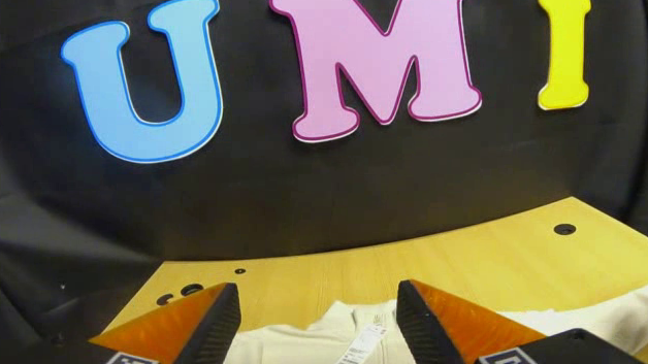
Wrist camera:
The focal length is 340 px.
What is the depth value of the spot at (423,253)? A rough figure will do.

26in

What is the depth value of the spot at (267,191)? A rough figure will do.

25in

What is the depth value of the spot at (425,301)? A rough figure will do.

5in

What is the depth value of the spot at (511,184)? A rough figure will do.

26in

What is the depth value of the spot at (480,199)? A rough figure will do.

26in

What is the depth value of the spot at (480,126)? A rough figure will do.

23in

